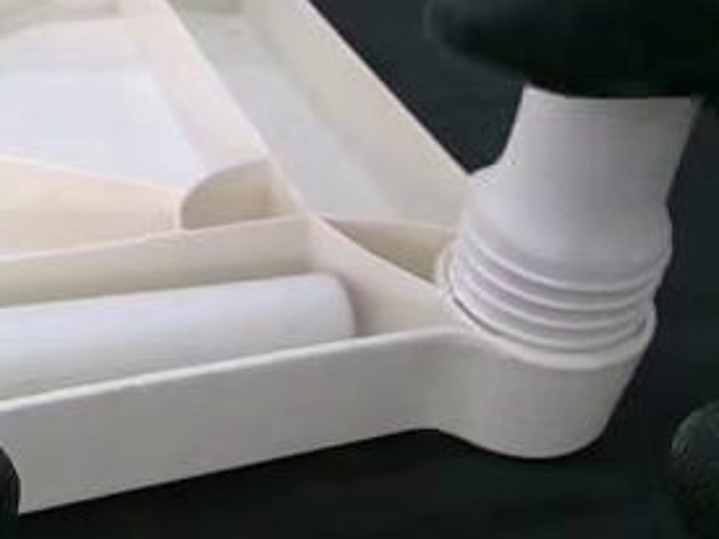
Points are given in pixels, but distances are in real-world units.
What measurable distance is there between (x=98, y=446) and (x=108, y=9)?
0.807 feet

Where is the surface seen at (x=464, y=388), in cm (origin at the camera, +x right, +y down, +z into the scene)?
(2.5, 2.9, 26.2)

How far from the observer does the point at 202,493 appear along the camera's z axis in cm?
25.7

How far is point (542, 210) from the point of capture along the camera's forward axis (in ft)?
0.794

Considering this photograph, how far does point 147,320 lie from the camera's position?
25.4 centimetres

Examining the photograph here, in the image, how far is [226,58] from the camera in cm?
42.6

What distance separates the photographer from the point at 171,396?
23.8 centimetres

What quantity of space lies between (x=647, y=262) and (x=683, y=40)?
66 mm

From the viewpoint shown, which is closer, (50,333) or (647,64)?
(647,64)

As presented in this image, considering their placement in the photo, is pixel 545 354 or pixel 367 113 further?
pixel 367 113

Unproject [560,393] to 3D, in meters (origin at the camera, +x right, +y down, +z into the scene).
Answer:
(0.047, 0.030, 0.259)

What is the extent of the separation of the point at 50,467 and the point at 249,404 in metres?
0.047

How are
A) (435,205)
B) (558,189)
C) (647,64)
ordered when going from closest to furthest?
1. (647,64)
2. (558,189)
3. (435,205)

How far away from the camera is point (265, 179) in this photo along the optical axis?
308mm

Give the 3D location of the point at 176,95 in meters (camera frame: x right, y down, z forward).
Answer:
(-0.064, -0.061, 0.378)

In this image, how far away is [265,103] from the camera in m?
0.402

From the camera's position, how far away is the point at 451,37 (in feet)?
0.663

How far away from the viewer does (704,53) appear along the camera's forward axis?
20.1 centimetres

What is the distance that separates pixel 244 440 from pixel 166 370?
0.025 meters

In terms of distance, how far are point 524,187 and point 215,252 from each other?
0.082 meters

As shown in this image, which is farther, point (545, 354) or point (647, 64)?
point (545, 354)

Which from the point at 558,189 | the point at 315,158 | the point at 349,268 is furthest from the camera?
the point at 315,158

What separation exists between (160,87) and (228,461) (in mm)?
184
